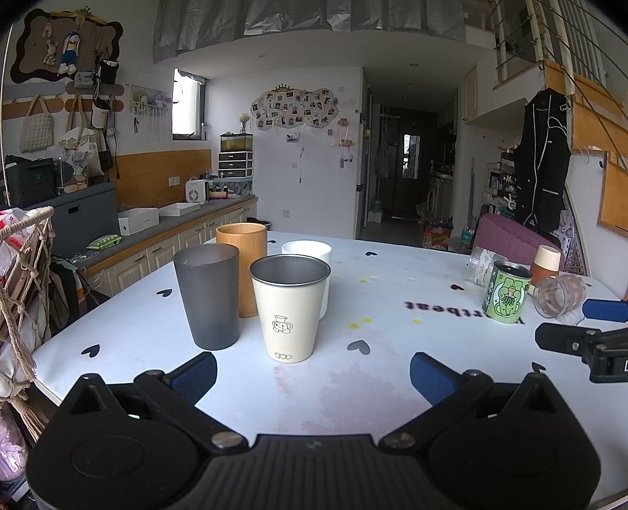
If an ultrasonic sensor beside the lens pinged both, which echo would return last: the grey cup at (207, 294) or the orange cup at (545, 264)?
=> the orange cup
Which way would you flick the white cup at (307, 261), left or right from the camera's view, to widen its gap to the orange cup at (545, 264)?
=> left
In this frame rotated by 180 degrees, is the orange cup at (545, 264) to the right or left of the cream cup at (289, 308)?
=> left
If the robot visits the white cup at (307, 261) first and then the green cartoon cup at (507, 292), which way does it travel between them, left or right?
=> right
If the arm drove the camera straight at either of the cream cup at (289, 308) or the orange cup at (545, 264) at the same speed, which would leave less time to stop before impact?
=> the cream cup
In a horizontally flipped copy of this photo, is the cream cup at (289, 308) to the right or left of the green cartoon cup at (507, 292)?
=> right
